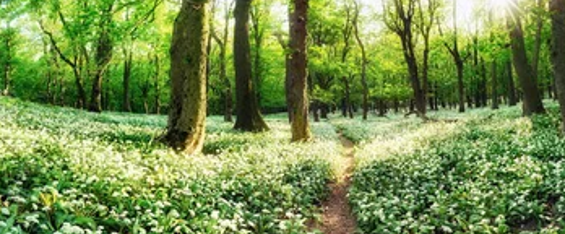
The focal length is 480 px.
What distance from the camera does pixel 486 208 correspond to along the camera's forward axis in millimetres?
7913

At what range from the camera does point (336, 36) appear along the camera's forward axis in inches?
2233

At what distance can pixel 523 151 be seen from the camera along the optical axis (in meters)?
12.2

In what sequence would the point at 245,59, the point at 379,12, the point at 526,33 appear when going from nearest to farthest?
1. the point at 245,59
2. the point at 526,33
3. the point at 379,12

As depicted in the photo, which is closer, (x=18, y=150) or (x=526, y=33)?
(x=18, y=150)

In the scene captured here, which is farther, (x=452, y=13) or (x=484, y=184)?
(x=452, y=13)

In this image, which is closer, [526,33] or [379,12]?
[526,33]

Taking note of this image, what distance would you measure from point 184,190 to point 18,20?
56.2 metres

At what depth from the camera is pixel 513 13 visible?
18.8 m

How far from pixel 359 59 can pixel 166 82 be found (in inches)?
1173

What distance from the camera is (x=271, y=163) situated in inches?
527

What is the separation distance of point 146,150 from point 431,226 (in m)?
7.64

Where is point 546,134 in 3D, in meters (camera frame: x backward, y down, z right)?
(-15.13, 0.59, 8.86)

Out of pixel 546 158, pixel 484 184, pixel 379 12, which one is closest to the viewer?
pixel 484 184

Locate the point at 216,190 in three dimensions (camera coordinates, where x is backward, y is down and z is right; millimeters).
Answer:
(-9495, 1388, -1193)

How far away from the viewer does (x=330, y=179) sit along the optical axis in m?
13.9

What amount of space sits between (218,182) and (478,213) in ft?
16.9

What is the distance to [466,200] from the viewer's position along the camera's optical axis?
333 inches

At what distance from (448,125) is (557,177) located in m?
14.7

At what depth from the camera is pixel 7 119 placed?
1644cm

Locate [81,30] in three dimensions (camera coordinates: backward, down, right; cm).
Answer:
(-1340, -228, -512)

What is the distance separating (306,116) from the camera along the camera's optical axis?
20.8m

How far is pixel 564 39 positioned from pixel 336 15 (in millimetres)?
35453
